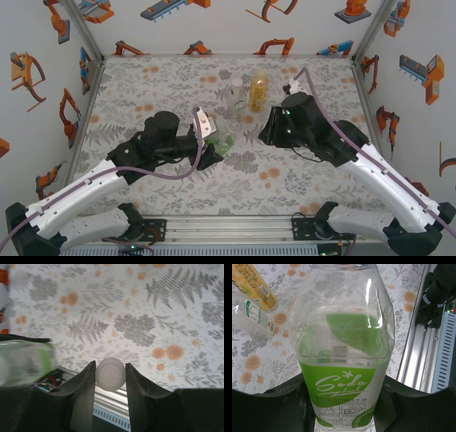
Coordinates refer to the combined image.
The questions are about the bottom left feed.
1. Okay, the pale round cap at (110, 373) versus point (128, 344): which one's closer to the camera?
the pale round cap at (110, 373)
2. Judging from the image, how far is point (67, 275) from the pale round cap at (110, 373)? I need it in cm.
about 46.3 cm
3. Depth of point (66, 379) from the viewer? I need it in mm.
about 529 mm
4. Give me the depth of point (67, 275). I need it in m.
about 0.472 m
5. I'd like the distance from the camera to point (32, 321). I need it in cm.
about 57.3 cm
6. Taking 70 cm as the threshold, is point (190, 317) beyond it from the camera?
no
